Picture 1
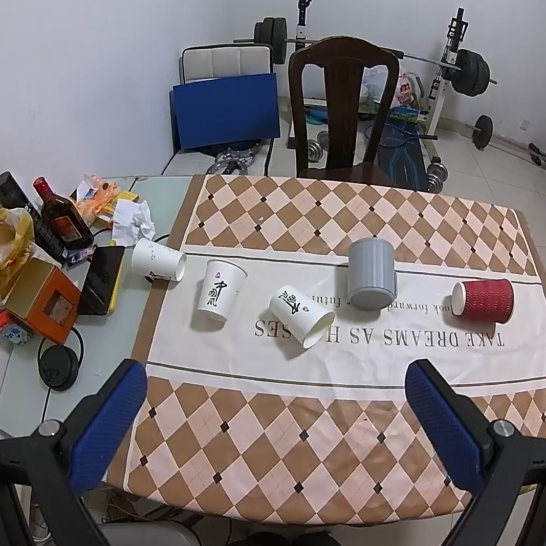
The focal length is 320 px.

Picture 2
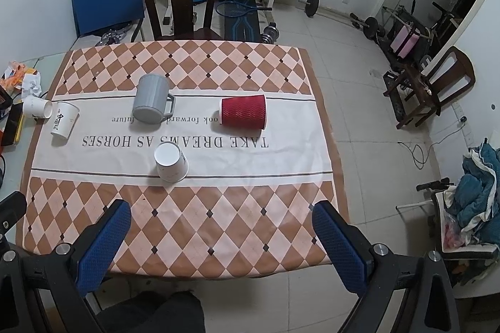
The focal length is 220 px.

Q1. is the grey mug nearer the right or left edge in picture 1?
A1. Right

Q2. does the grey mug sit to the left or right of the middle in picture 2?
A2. Left

